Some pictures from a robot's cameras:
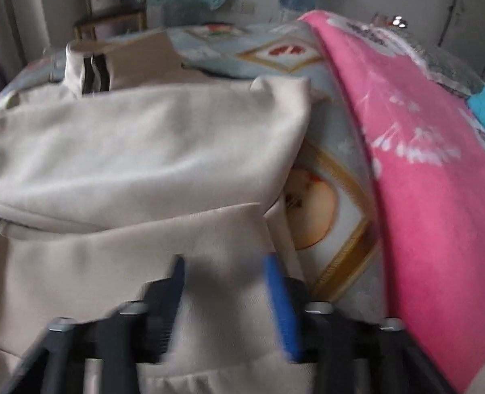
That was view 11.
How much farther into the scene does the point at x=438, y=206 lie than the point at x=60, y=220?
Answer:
~0.031 m
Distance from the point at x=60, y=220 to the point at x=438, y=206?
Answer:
~0.312 m
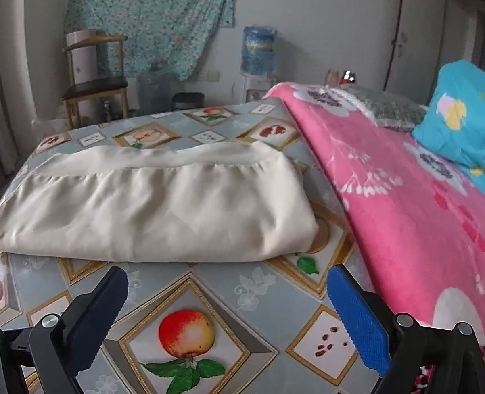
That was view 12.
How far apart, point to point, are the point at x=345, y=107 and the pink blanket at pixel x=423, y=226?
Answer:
~0.556 m
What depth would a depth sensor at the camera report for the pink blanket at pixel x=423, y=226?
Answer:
~0.318 m
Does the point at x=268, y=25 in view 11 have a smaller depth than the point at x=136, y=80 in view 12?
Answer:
yes
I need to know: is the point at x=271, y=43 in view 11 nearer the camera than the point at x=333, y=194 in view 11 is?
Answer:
no
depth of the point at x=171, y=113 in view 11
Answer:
~0.210 m
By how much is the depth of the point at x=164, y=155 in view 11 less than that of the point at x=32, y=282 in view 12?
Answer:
0.029 m
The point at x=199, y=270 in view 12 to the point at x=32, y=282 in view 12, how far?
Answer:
~0.225 m
